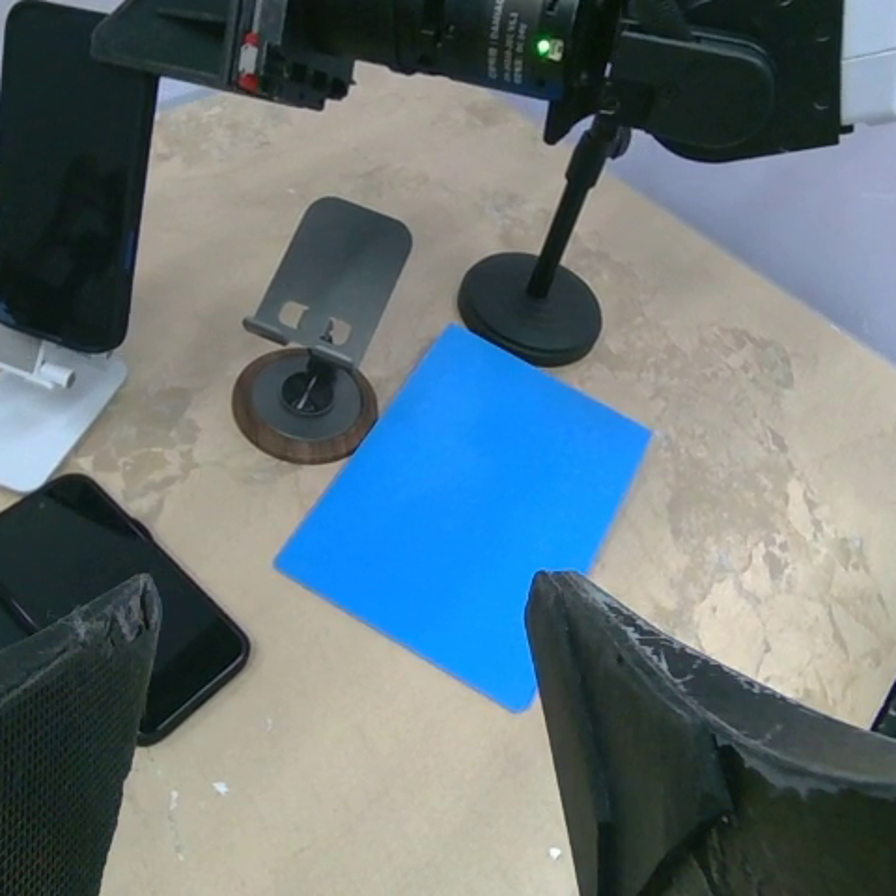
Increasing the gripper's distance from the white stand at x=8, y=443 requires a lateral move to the right.
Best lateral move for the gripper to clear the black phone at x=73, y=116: right.
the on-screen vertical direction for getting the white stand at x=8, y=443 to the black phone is up
